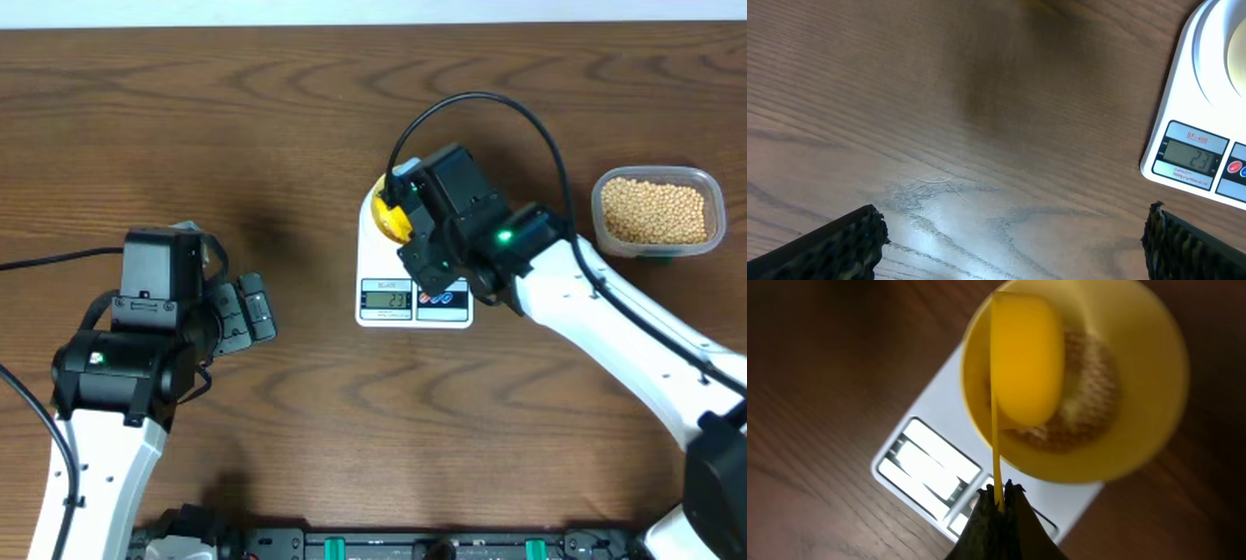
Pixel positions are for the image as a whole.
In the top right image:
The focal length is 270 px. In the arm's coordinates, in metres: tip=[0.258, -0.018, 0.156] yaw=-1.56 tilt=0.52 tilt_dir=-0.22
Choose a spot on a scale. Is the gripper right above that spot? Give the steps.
Scale: at (1202, 71)
Where the gripper would land: (992, 173)
Error right in the image ~ 0.192 m
Error up in the image ~ 0.097 m
Image right, in the arm's axes = (cos(yaw), sin(yaw)) = (cos(-1.56), sin(-1.56)) = (0.011, -1.000)
Image up, in the arm's axes = (-sin(yaw), cos(yaw)) = (1.000, 0.011)
Move = error right * image right + error up * image up = 0.192 * (0.011, -1.000) + 0.097 * (1.000, 0.011) = (0.099, -0.191) m
Target = tip + move = (0.258, -0.018) + (0.099, -0.191) = (0.357, -0.209) m
Distance to move = sqrt(0.099**2 + (-0.191)**2) = 0.215 m
Lined up (within 0.02 m)? 0.215 >= 0.02, so no
